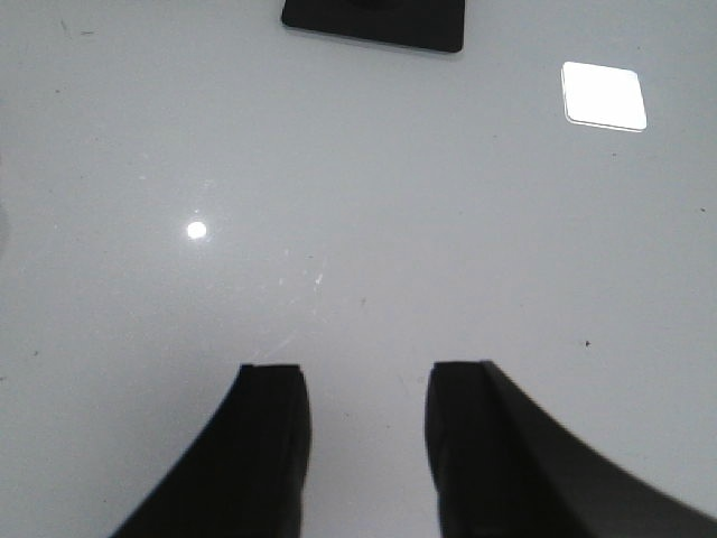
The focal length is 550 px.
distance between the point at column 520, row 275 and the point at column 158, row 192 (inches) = 10
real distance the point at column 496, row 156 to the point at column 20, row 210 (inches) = 14
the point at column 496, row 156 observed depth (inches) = 17
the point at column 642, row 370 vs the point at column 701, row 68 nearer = point at column 642, row 370
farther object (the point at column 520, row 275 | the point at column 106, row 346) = point at column 520, row 275
